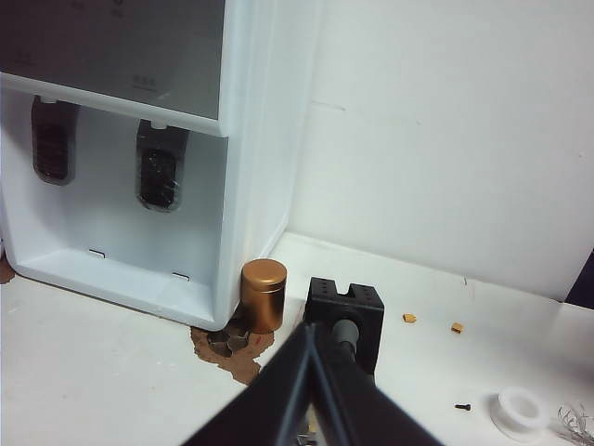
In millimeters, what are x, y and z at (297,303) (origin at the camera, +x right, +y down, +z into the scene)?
(-6, 95, 495)

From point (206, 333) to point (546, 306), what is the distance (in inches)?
17.76

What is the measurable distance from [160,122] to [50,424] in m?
0.245

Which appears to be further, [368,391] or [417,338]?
[417,338]

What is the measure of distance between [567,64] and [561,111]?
0.053 m

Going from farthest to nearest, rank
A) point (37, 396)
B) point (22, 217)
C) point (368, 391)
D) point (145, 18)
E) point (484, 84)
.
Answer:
point (484, 84) > point (22, 217) > point (37, 396) > point (145, 18) > point (368, 391)

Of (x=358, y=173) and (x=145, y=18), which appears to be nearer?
(x=145, y=18)

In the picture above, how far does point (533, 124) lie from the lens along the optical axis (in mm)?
514

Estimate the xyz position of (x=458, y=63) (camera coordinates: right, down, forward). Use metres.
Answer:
(0.185, -0.188, 0.504)

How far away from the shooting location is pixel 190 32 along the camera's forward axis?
0.965 ft

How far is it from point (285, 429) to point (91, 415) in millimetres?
327

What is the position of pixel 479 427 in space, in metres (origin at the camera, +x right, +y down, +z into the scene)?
(0.158, 0.184, 0.379)

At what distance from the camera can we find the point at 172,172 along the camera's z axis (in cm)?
36.2

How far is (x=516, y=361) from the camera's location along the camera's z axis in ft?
1.524

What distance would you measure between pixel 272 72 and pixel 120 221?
228mm

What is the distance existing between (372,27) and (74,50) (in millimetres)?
334

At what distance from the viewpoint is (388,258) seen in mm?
620

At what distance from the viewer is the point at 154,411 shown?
0.344 m

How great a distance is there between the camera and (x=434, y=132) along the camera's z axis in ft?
1.780

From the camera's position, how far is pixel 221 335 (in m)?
0.428

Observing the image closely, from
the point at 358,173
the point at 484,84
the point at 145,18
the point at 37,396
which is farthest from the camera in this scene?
the point at 358,173

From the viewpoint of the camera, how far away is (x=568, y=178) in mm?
530
